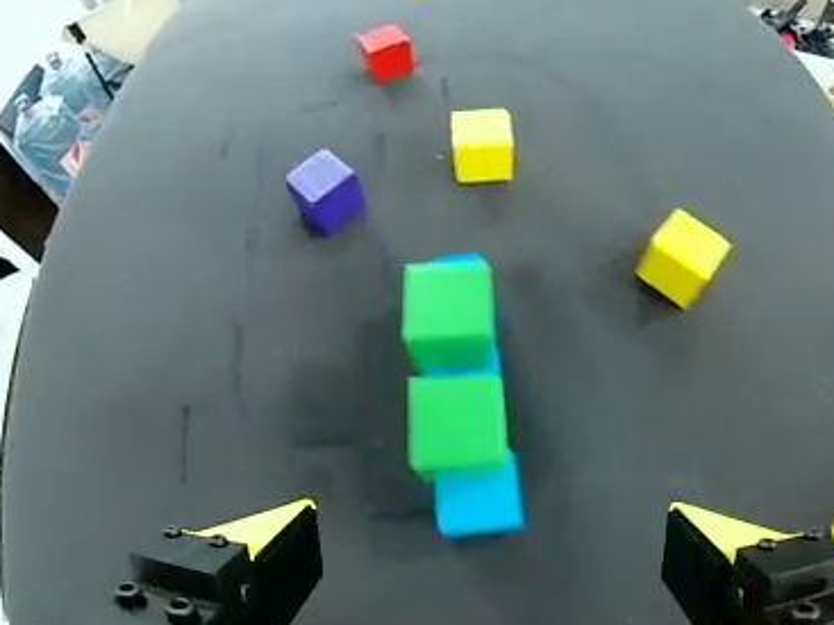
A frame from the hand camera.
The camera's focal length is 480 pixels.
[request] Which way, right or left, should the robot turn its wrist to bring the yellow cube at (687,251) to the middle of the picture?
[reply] right
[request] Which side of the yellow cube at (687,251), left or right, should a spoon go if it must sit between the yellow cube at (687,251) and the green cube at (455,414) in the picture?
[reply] left
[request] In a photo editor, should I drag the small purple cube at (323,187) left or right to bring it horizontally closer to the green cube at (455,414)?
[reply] right
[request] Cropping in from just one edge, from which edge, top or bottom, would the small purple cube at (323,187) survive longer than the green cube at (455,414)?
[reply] bottom
